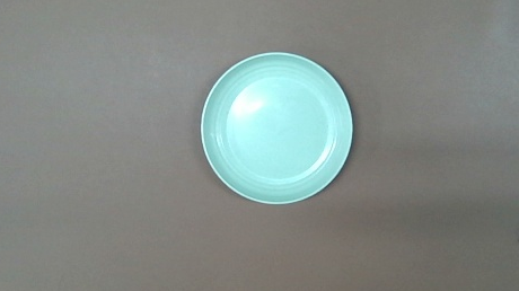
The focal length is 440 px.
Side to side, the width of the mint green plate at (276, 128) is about 197mm.
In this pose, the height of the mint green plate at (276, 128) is 21mm.
